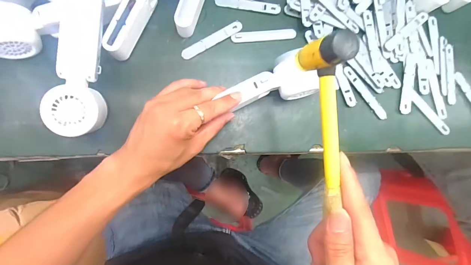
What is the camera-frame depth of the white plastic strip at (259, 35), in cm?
38.0
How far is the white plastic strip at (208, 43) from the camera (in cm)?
37.0
